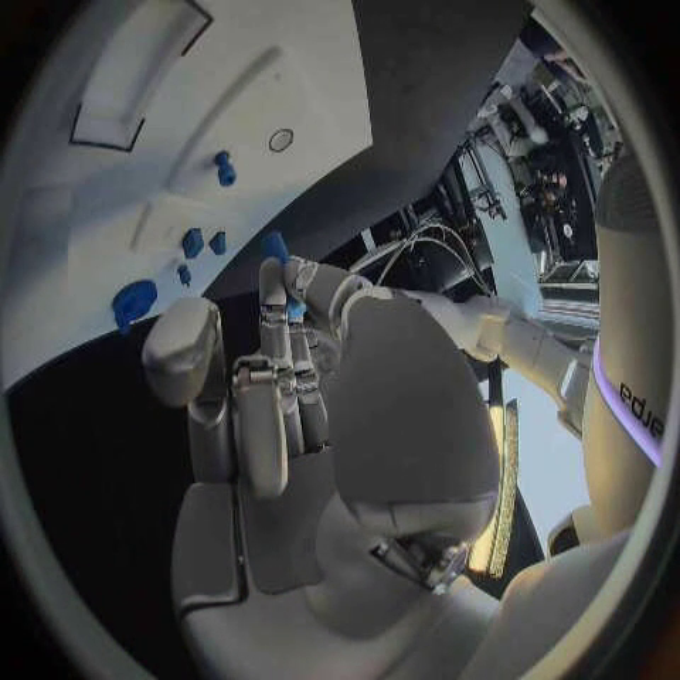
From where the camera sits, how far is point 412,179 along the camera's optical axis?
346mm

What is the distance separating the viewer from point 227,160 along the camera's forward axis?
10.3 centimetres

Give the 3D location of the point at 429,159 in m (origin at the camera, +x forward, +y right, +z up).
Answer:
(0.281, 0.186, 0.284)

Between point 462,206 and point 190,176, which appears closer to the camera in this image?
point 190,176

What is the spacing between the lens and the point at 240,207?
0.568 feet

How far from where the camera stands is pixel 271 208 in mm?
218

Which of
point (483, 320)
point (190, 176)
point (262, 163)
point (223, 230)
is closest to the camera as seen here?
point (190, 176)

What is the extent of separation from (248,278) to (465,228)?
0.609 metres

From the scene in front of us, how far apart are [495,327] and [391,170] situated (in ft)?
1.100

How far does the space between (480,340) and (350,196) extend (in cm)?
36.7

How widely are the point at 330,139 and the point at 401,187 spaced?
29.4 cm

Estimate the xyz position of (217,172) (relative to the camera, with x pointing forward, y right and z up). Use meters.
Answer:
(0.112, -0.095, 0.108)

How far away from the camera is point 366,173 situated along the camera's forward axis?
0.839 feet

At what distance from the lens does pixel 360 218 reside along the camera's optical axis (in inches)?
17.91

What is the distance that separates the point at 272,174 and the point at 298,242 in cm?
24.0

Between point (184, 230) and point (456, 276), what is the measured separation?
5.154 feet

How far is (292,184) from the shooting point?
0.640 feet

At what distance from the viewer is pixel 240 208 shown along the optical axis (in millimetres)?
175

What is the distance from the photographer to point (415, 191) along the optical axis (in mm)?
434

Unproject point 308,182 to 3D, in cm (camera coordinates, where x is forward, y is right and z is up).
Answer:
(20.6, -3.4, 15.9)

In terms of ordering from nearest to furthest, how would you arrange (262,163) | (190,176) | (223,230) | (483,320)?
(190,176), (262,163), (223,230), (483,320)

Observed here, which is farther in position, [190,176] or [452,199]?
[452,199]

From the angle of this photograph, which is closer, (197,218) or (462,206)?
(197,218)
